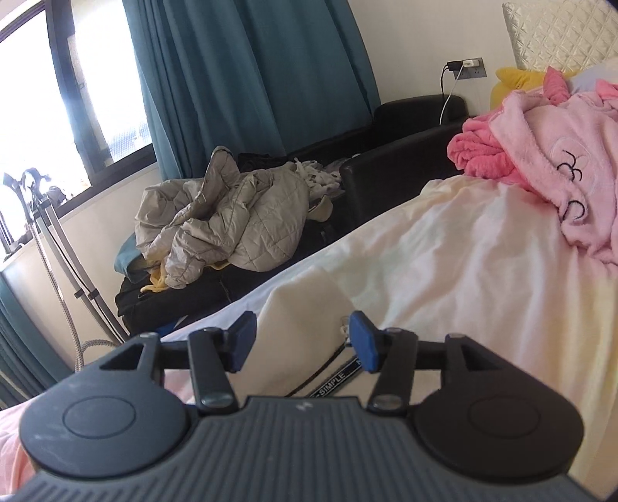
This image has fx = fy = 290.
Are the camera and the point at (141, 118) separated by more than 100 cm? Return a boolean. Answer: true
depth check: the point at (215, 209) beyond the point at (313, 92)? Return a boolean. Answer: false
How far does the camera sit from the point at (349, 102)? Answer: 145.0 cm
